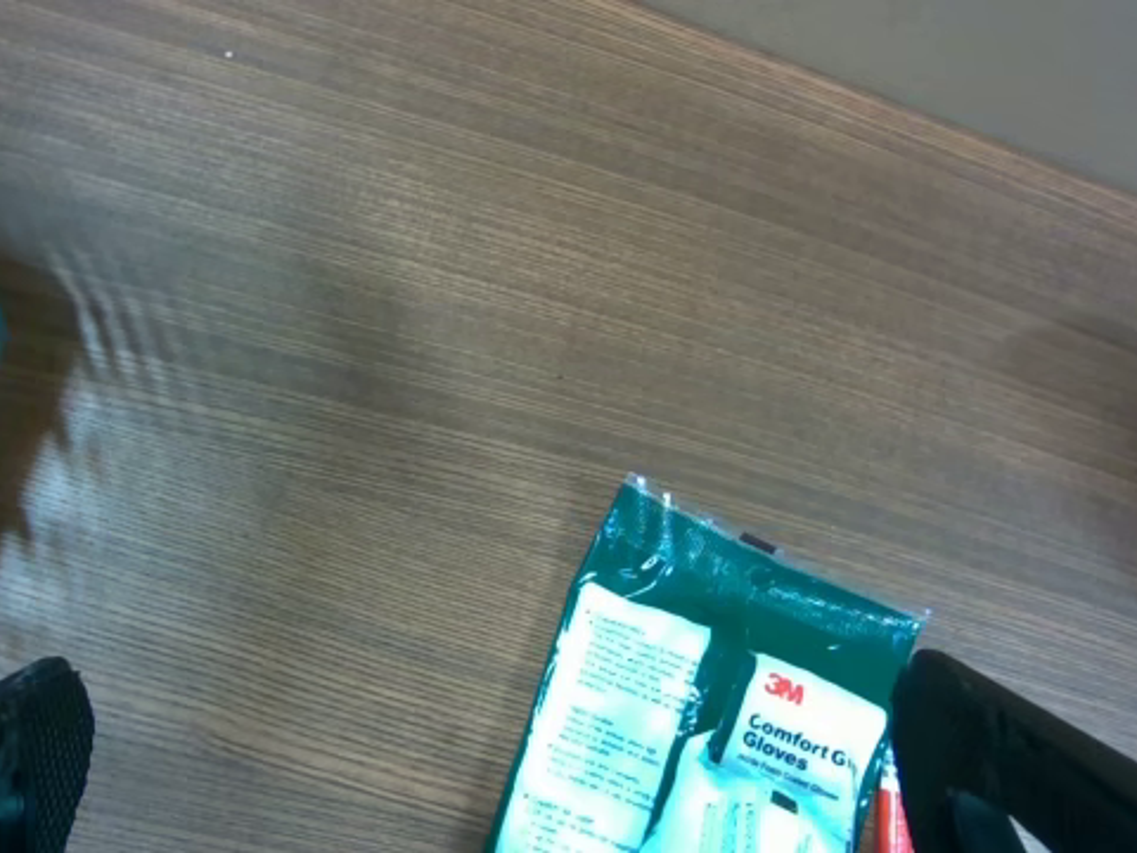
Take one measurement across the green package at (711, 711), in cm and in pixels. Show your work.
Physical span ≈ 13.3 cm
Edge pixels: (549, 658), (878, 766)
Span in the image = √((878 − 549)² + (766 − 658)²) = 346 px
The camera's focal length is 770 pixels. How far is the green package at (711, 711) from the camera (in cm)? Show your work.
Depth = focal length × physical span / span in the image = 770 × 13.3 / 346 = 29.6 cm
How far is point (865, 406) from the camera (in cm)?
35.1
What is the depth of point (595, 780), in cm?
27.3
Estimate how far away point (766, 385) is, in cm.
34.5
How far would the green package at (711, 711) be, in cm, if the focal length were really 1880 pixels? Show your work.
Depth = focal length × physical span / span in the image = 1880 × 13.3 / 346 = 72.3 cm
